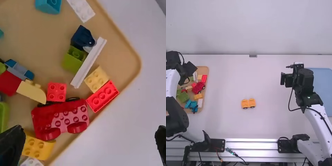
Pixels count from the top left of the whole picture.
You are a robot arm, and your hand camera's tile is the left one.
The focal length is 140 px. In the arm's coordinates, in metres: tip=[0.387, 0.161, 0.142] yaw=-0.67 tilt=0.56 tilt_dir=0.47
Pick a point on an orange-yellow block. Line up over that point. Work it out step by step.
Orange-yellow block: pixel (37, 147)
Where the gripper would land: (67, 108)
Offset right in the image: about -0.050 m
Offset up in the image: about -0.065 m
Image right, in the arm's axes = (cos(yaw), sin(yaw)) = (cos(-0.67), sin(-0.67)) = (0.784, -0.621)
Image up, in the arm's axes = (-sin(yaw), cos(yaw)) = (0.621, 0.784)
Move = offset right * image right + offset up * image up = -0.050 * (0.784, -0.621) + (-0.065) * (0.621, 0.784) = (-0.080, -0.020) m
Goal = tip + move = (0.387, 0.161) + (-0.080, -0.020) = (0.307, 0.141) m
Distance to move = sqrt((-0.080)^2 + (-0.020)^2) = 0.082 m
Lined up already (within 0.02 m)? 0.082 >= 0.02, so no
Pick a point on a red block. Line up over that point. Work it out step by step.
Red block: pixel (102, 96)
Where the gripper would land: (67, 108)
Offset right in the image: about 0.068 m
Offset up in the image: about 0.020 m
Image right, in the arm's axes = (cos(yaw), sin(yaw)) = (cos(-0.67), sin(-0.67)) = (0.784, -0.621)
Image up, in the arm's axes = (-sin(yaw), cos(yaw)) = (0.621, 0.784)
Move = offset right * image right + offset up * image up = 0.068 * (0.784, -0.621) + 0.020 * (0.621, 0.784) = (0.066, -0.027) m
Goal = tip + move = (0.387, 0.161) + (0.066, -0.027) = (0.453, 0.134) m
Distance to move = sqrt(0.066^2 + (-0.027)^2) = 0.071 m
Lined up already (within 0.02 m)? 0.071 >= 0.02, so no
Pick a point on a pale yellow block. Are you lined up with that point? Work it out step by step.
Pale yellow block: pixel (97, 79)
Where the gripper would land: (67, 108)
Offset right in the image: about 0.054 m
Offset up in the image: about 0.052 m
Image right, in the arm's axes = (cos(yaw), sin(yaw)) = (cos(-0.67), sin(-0.67)) = (0.784, -0.621)
Image up, in the arm's axes = (-sin(yaw), cos(yaw)) = (0.621, 0.784)
Move = offset right * image right + offset up * image up = 0.054 * (0.784, -0.621) + 0.052 * (0.621, 0.784) = (0.075, 0.007) m
Goal = tip + move = (0.387, 0.161) + (0.075, 0.007) = (0.462, 0.168) m
Distance to move = sqrt(0.075^2 + 0.007^2) = 0.075 m
Lined up (within 0.02 m)? 0.075 >= 0.02, so no
